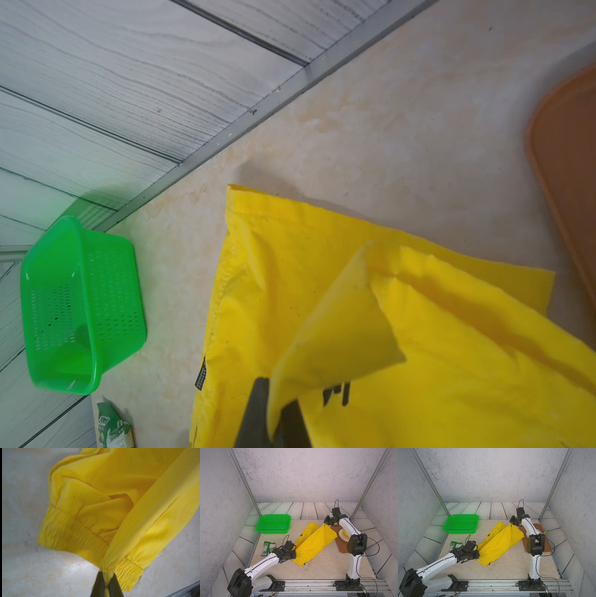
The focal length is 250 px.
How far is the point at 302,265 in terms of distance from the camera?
0.26 meters

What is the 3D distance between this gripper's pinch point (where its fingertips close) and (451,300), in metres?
0.15

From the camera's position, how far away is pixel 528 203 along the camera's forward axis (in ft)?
0.62

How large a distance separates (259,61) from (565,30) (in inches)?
8.65

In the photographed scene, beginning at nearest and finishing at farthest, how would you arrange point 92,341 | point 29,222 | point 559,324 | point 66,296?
point 559,324
point 92,341
point 29,222
point 66,296

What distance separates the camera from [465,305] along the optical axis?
18.0 cm

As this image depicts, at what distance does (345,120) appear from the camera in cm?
25.1

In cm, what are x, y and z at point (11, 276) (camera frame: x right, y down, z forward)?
(-67.6, 11.4, 51.6)

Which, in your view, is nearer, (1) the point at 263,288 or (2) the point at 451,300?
(2) the point at 451,300

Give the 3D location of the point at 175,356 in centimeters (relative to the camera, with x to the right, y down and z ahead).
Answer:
(-20.0, 20.1, 38.3)

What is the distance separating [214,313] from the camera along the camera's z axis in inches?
11.71

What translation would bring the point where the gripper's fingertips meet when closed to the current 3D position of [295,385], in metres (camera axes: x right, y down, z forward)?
(0.008, -0.003, -0.009)

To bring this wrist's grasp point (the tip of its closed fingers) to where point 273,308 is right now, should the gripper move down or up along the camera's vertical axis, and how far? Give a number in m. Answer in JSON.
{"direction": "down", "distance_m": 0.029}

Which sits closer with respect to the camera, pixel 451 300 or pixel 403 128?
pixel 451 300

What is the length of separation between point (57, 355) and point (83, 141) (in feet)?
1.60

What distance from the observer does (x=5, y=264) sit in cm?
51.5

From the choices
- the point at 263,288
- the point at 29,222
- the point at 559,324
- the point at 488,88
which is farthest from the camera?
the point at 29,222

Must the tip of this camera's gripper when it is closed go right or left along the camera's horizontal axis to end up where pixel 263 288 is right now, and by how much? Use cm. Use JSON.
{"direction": "left", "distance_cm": 2.9}

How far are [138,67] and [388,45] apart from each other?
0.753 ft

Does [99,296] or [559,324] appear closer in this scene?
[559,324]

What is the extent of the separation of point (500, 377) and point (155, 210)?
1.497 feet

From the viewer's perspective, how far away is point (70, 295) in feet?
1.76

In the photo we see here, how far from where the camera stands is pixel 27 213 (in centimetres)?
41.4

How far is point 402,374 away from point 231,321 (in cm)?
17.4

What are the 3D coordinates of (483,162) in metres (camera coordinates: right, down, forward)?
(0.134, -0.041, 0.200)

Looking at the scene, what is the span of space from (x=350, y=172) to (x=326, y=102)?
73mm

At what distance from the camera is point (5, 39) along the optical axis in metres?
0.19
